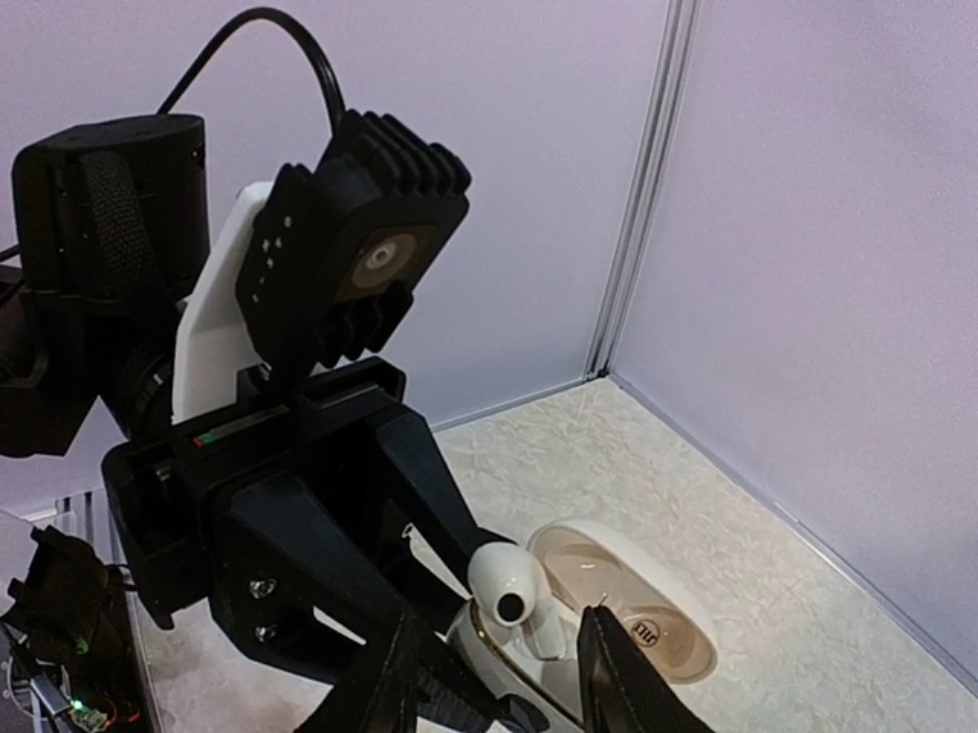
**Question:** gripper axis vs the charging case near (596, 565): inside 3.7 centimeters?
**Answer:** Yep.

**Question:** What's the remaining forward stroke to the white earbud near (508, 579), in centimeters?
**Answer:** Approx. 0.9 centimeters.

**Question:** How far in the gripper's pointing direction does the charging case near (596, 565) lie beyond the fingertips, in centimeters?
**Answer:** Approx. 1.7 centimeters.

